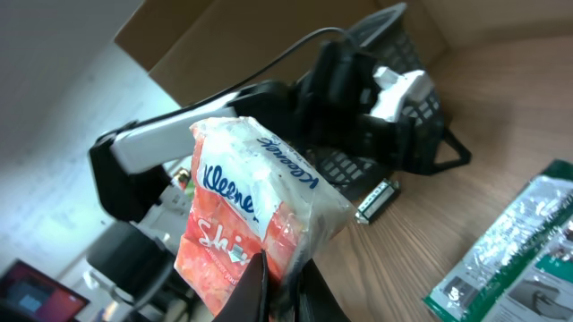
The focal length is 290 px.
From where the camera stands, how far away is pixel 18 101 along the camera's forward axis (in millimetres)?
2567

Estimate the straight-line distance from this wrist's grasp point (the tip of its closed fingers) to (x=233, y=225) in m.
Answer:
0.02

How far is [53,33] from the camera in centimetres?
243.7

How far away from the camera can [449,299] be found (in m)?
0.38

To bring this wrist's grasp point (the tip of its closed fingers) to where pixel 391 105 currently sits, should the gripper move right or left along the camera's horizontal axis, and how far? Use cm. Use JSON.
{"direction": "right", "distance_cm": 13.8}

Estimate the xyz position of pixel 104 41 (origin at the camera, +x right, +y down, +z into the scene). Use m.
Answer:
(-1.559, -1.031, 2.499)

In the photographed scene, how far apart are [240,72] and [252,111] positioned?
0.68 meters

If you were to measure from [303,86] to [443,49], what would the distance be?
2.715ft

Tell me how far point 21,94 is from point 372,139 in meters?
3.33

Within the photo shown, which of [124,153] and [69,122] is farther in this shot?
[69,122]

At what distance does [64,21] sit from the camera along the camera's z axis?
2419 mm

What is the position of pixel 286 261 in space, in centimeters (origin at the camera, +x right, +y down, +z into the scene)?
(0.1, 2.9, 8.3)

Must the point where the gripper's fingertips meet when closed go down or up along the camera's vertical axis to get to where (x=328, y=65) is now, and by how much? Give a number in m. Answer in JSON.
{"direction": "up", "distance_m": 0.135}

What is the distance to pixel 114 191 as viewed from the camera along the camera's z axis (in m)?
0.37

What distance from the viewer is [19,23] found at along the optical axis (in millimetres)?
2389

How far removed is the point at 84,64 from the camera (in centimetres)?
253.8

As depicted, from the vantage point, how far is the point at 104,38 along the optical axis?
8.184ft

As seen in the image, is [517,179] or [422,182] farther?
[422,182]

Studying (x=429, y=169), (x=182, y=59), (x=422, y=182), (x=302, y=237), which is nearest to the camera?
(x=302, y=237)

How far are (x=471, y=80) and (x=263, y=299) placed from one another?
2.763 feet

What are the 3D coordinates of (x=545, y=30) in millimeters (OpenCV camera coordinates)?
(585, -289, 644)

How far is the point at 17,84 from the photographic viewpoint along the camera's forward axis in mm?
2526

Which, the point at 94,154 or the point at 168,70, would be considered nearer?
the point at 94,154

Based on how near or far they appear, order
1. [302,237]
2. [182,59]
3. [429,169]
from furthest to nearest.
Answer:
[182,59]
[429,169]
[302,237]

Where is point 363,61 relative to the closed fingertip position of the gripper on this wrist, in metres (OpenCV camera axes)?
(0.081, -0.136, 0.202)

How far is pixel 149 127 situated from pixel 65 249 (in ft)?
11.66

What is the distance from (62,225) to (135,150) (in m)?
3.41
